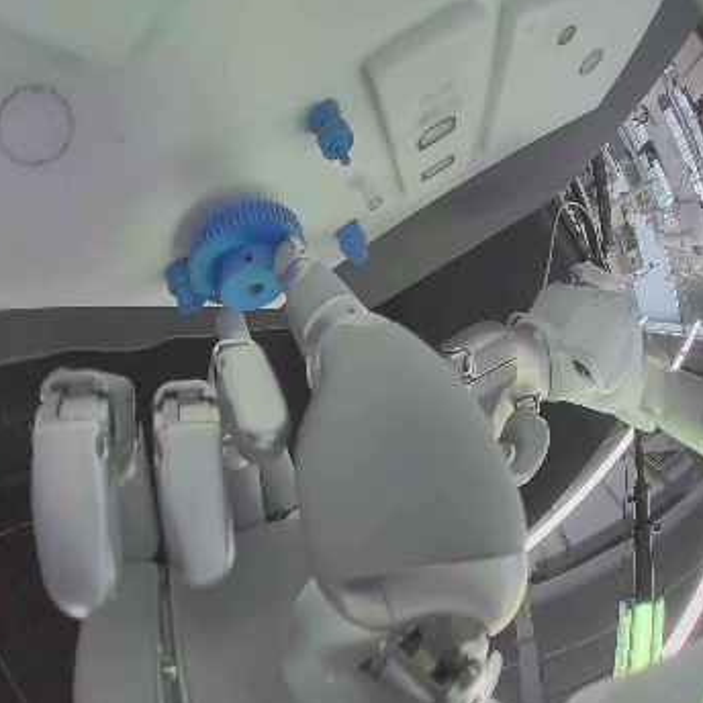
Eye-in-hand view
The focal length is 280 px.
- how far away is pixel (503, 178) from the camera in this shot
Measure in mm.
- roughly 261 millimeters
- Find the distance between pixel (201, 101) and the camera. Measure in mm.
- roughly 64 millimeters
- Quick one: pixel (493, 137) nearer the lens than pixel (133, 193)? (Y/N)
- N
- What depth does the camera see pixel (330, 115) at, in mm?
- roughly 94 millimeters
